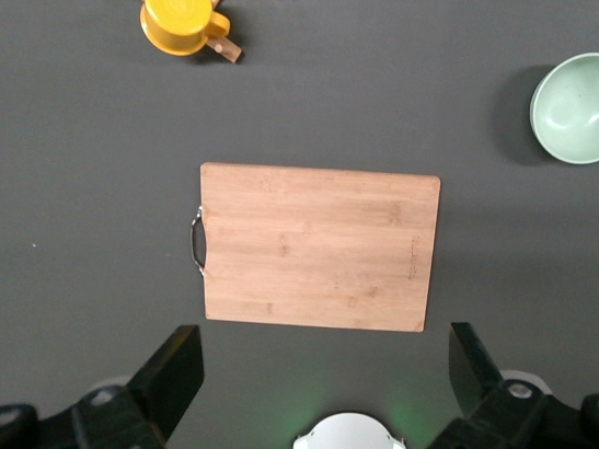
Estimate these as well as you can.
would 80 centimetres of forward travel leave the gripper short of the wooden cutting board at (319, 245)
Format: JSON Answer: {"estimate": false}
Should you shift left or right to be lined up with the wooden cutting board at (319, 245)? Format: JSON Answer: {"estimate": "left"}
